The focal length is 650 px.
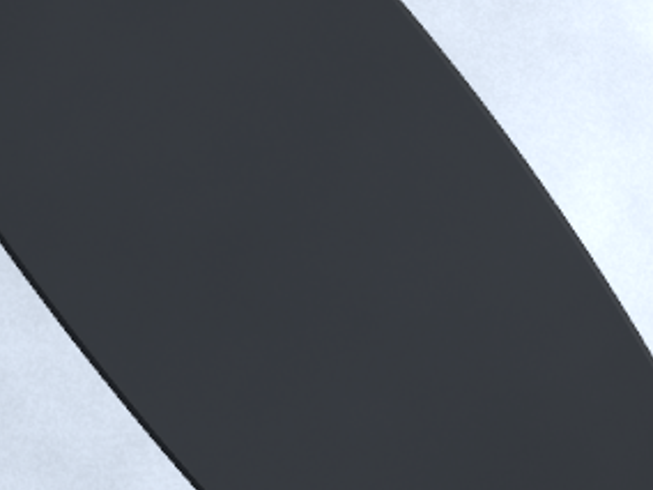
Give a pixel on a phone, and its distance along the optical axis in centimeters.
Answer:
[288, 240], 9.9 centimeters

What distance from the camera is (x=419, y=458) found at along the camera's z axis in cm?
9.8

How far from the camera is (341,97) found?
101 millimetres

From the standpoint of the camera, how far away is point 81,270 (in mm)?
95

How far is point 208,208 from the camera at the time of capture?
0.321 feet

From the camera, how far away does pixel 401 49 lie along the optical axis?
0.103 metres

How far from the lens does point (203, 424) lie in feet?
0.313
